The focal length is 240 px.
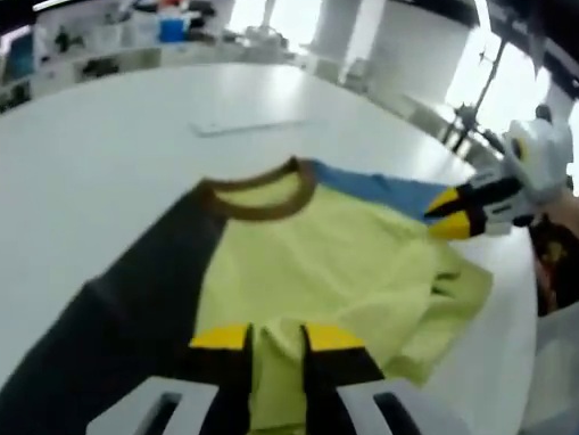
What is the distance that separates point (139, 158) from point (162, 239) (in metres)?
0.140

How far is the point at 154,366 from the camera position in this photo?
108 millimetres

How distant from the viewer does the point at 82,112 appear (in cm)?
31.8

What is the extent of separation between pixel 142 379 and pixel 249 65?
101.4 centimetres

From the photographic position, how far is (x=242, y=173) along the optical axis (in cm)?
27.1

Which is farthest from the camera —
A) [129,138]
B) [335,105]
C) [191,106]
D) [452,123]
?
[452,123]

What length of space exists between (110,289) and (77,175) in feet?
0.570

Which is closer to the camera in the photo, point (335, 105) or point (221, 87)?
point (221, 87)

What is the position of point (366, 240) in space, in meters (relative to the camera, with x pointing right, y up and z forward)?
(0.078, -0.023, 0.234)

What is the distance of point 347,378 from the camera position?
6.5cm

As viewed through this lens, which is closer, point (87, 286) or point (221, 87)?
point (87, 286)

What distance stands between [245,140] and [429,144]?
0.579 meters

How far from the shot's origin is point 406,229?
0.257 metres

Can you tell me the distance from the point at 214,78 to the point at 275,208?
0.559 meters

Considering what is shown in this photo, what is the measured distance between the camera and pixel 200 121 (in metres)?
0.352

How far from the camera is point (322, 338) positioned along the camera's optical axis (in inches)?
3.66

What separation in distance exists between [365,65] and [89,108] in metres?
3.982

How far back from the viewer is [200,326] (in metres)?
0.135

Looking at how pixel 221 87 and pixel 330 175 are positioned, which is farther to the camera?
pixel 221 87

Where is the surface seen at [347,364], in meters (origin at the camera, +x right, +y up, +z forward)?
(0.022, -0.052, 0.074)

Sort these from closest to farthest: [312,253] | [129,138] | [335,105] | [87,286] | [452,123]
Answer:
[87,286] → [312,253] → [129,138] → [335,105] → [452,123]

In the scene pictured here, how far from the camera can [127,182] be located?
215 mm

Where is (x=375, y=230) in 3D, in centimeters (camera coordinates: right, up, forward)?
(9.3, -1.4, 24.8)
